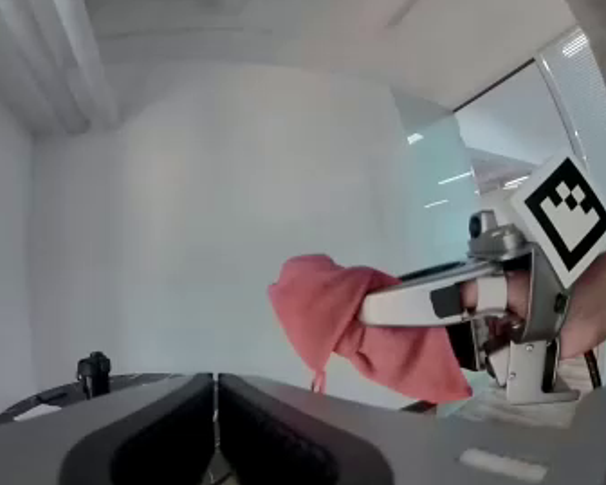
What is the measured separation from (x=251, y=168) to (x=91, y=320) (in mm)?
1067

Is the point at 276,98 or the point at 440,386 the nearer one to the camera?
the point at 440,386

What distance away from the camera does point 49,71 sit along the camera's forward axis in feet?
2.122

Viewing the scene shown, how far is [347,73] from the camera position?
1.637 m

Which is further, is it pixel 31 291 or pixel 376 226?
pixel 376 226

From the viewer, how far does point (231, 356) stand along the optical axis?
116.8 centimetres

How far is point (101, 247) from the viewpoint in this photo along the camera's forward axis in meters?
0.992

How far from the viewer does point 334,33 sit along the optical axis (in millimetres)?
1577

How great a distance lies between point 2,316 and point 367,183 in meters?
1.924

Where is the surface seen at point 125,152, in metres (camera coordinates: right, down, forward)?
(-0.830, -0.452, 1.079)

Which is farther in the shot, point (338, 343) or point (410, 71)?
point (410, 71)

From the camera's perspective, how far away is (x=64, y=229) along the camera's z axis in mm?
924

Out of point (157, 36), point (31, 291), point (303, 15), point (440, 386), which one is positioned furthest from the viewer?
point (303, 15)

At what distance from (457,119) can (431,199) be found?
0.855 metres

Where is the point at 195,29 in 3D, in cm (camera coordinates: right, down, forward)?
(-54.7, -128.4, 128.3)

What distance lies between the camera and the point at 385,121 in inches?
68.59

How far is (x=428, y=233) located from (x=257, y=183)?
3.681 feet

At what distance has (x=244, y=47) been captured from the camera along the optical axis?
4.604ft

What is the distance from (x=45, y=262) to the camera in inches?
34.34

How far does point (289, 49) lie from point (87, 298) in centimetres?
181.2

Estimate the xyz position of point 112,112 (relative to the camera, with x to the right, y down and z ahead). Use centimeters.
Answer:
(-86.6, -64.4, 100.4)

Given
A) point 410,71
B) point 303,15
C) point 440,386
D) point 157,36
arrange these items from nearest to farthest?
point 440,386
point 157,36
point 303,15
point 410,71

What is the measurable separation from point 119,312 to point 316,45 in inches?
75.49
